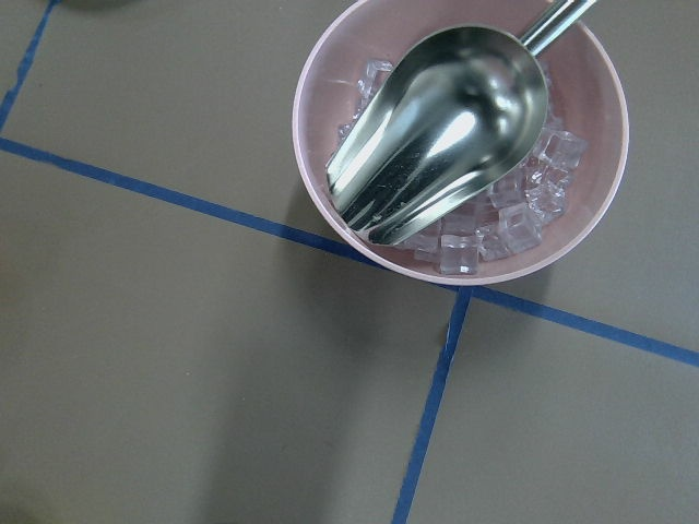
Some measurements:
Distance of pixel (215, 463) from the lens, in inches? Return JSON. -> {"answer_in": 14.5}
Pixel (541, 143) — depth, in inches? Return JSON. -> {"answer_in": 13.6}
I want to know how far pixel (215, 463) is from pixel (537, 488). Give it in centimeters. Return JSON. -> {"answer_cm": 23.2}
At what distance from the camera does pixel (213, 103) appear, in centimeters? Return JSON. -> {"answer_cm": 41.3}
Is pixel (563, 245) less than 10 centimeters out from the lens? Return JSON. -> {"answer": false}
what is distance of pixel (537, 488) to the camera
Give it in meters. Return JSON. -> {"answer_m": 0.359}
